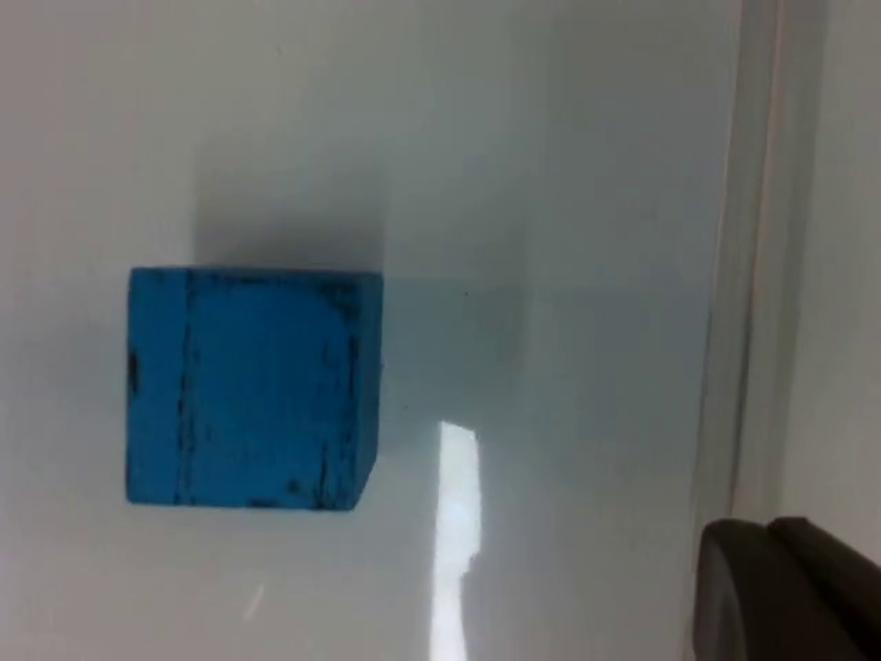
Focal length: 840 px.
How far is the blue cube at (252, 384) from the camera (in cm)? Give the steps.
Physical size ≈ 4.9 cm
Edge pixels: (249, 505), (256, 270)
Size in the image = √((256 - 249)² + (505 - 270)²) = 235 px
Depth = focal length × physical size / size in the image = 840 × 4.9 / 235 = 17.5 cm
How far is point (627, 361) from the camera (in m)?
0.220
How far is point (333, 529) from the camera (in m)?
0.227
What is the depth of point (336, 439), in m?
0.175
